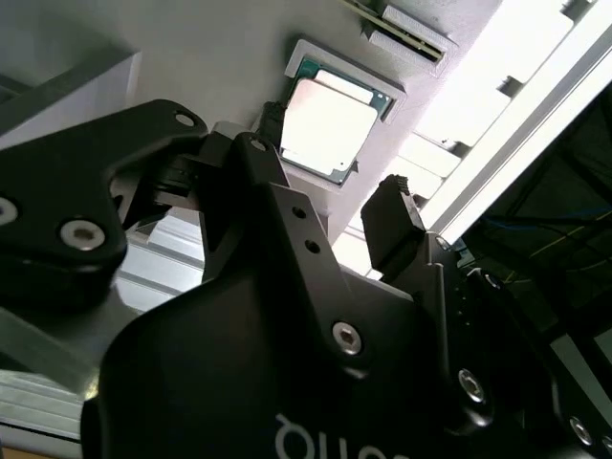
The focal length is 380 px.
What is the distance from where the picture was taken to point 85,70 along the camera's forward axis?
0.509 ft

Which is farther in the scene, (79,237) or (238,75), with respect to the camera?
(238,75)

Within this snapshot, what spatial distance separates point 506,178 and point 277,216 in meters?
0.187

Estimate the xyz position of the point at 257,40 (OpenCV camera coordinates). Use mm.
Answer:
(-22, -89, 179)

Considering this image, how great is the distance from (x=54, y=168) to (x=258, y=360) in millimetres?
53

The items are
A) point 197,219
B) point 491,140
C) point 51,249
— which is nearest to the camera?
point 51,249

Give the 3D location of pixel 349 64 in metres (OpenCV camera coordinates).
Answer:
(0.021, -0.075, 0.174)

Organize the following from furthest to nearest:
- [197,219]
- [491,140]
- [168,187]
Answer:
[197,219], [491,140], [168,187]

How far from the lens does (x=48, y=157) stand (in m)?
0.073

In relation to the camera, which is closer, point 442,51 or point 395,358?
point 395,358

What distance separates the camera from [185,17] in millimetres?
174

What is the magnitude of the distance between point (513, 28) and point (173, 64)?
0.539ft

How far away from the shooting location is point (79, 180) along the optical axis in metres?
0.072

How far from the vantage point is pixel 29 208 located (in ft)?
0.203

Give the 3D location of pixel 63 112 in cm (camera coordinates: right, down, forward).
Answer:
(-8.8, -4.2, 13.7)

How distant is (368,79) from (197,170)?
107 millimetres

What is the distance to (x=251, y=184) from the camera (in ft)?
0.330

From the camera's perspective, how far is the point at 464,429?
7.1cm

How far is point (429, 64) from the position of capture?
0.159m

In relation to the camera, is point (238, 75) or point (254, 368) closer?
point (254, 368)

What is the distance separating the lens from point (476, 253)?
132.0cm

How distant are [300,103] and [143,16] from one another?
8.3cm

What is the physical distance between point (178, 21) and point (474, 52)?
14.3cm
